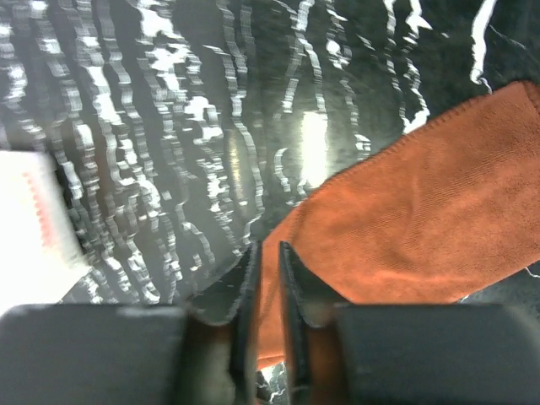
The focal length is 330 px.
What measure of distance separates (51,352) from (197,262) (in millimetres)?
375

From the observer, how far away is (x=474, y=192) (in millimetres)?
218

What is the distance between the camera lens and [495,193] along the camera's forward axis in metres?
0.21

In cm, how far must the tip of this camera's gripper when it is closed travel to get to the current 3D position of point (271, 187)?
16.4

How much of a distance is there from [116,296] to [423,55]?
51.6 centimetres

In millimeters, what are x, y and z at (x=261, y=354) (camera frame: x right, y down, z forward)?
(-14, 171, 378)

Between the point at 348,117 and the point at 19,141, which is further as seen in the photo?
the point at 19,141

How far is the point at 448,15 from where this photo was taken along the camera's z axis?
8.02 inches

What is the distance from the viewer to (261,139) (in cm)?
29.5

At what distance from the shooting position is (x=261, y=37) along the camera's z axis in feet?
0.86

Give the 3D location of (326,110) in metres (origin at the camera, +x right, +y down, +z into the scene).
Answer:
(0.042, -0.075, 0.259)

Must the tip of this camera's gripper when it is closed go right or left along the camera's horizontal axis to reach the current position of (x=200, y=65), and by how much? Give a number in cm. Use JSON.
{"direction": "left", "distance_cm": 6.4}

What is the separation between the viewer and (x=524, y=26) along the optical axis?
190 millimetres

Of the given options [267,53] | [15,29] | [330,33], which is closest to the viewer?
[330,33]

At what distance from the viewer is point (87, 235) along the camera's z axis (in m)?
0.48

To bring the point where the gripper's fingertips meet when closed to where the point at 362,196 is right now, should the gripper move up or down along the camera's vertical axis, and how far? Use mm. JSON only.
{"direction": "up", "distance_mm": 27}

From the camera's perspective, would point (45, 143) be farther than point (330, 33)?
Yes

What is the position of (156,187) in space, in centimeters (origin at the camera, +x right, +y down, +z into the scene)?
(-13.4, -2.1, 37.9)

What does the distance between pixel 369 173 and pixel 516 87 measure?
0.345 feet

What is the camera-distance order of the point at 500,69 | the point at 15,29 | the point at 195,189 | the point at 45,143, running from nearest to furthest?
the point at 500,69 < the point at 195,189 < the point at 15,29 < the point at 45,143

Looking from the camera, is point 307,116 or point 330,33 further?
point 307,116

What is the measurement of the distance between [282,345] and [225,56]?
29.7cm

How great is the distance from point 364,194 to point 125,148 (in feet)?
0.90

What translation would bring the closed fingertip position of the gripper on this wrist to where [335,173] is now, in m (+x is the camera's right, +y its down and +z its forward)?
(0.053, -0.047, 0.127)

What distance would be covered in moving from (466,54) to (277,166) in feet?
0.53

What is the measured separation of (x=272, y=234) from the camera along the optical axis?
1.056ft

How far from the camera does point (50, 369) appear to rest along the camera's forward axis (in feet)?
0.10
